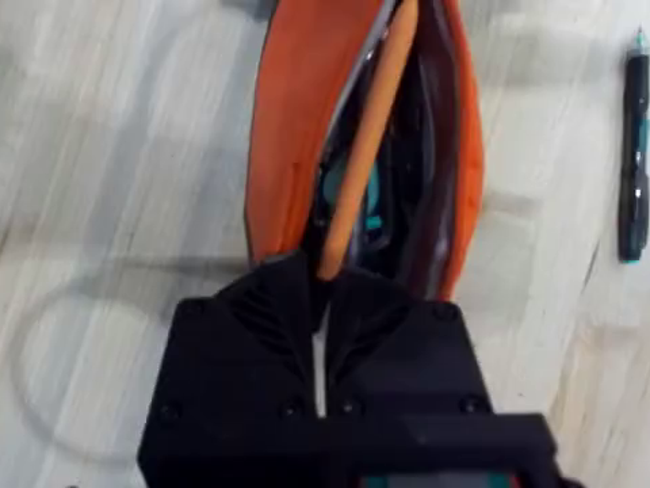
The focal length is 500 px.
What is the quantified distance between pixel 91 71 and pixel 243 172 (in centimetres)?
9.6

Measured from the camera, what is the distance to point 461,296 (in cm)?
30.4

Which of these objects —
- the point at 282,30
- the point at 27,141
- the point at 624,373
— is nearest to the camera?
the point at 282,30

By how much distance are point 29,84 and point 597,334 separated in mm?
366

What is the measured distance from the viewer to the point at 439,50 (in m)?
0.206

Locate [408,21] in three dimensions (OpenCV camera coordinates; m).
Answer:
(0.032, -0.087, 0.192)

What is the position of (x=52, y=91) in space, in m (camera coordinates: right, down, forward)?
(-0.145, -0.081, 0.259)

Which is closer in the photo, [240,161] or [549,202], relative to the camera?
[240,161]

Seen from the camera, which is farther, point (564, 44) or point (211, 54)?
point (564, 44)

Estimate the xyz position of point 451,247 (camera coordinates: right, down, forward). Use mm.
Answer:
(54, 1, 215)

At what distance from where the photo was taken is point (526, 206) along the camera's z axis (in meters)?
0.310

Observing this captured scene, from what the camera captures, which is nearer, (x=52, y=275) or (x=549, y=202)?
(x=52, y=275)

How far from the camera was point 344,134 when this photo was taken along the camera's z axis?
20.9 cm

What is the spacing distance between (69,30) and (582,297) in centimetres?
33.9

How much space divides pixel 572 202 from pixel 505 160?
5.2cm

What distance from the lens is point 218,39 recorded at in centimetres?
27.3

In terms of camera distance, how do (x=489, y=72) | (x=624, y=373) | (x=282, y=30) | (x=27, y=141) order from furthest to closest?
1. (x=624, y=373)
2. (x=489, y=72)
3. (x=27, y=141)
4. (x=282, y=30)

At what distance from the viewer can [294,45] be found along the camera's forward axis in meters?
0.225

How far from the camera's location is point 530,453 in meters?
0.101

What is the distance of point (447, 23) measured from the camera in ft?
0.674

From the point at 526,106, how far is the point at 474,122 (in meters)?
0.121

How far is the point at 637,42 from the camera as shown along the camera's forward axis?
315 mm

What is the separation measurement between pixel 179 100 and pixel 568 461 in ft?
1.065
